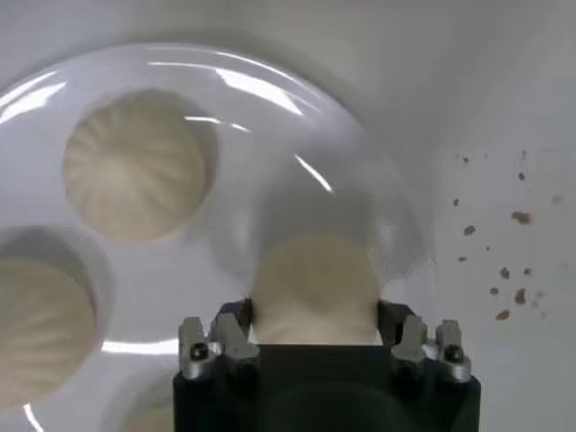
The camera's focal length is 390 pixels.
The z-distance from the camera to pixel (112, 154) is 20.6 centimetres.
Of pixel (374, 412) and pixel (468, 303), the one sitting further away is pixel (468, 303).
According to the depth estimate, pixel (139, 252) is 24.6 centimetres from the camera.
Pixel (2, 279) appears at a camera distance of 20.4 centimetres.
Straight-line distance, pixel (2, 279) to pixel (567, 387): 36.4 centimetres.
